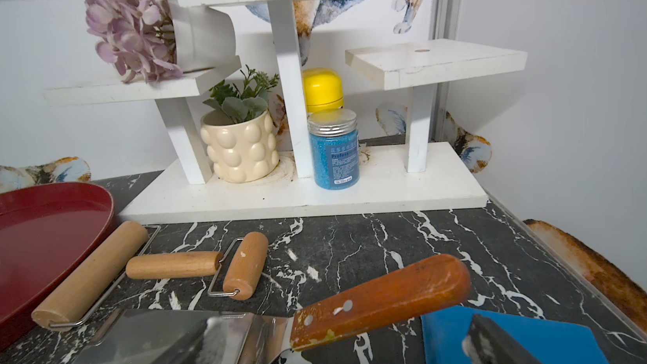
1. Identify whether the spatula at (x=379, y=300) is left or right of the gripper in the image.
right
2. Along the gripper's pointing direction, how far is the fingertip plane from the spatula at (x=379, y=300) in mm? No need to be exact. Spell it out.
forty-three millimetres
